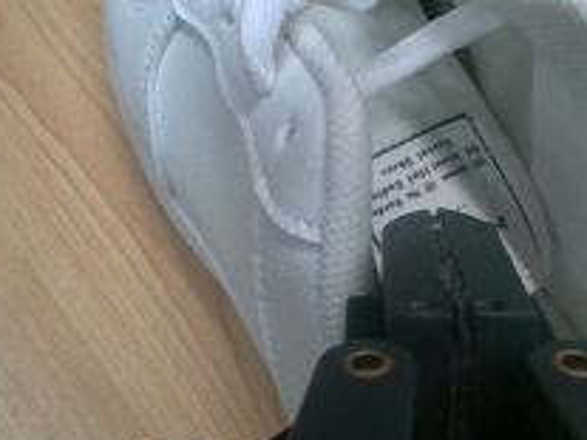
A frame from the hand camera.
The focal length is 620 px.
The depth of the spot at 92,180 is 21.3 centimeters.
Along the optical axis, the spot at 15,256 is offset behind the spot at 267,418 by 2.9 centimeters.
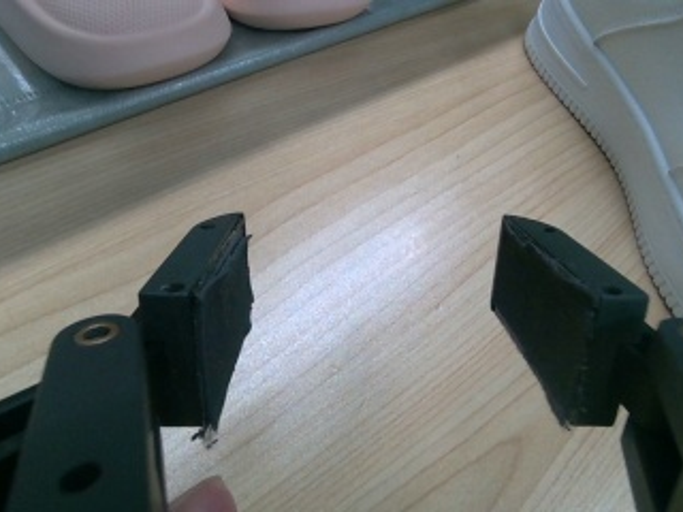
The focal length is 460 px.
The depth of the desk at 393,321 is 17.7 centimeters.
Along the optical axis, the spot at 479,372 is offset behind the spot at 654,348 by 10.3 centimeters.
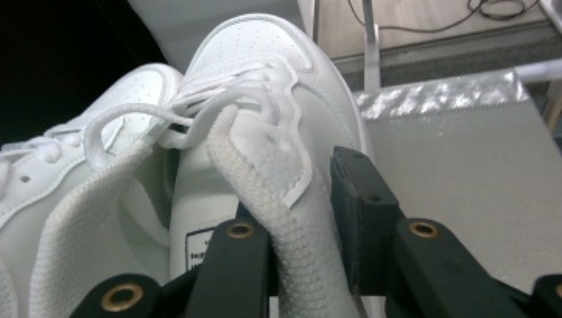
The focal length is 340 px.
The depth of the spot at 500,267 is 15.2 centimeters.
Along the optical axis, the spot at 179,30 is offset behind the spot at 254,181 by 153.1 centimeters.
